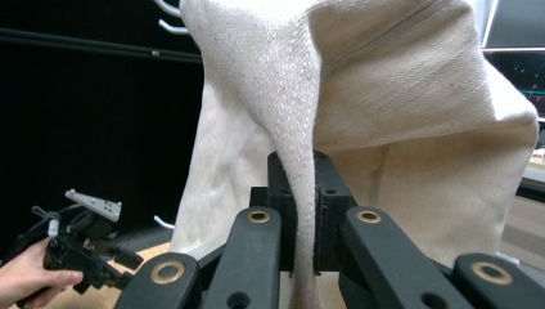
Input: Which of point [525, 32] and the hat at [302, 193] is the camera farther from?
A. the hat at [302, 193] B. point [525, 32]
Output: B. point [525, 32]
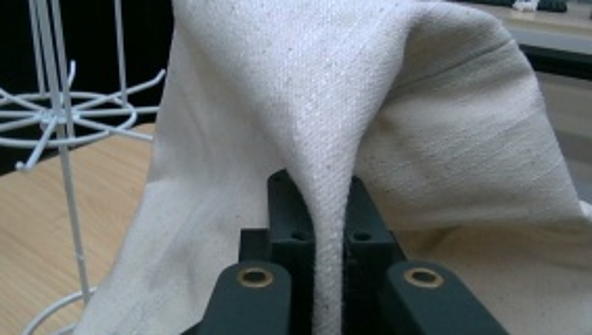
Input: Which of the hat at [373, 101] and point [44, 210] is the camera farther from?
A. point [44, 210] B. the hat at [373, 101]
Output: A. point [44, 210]
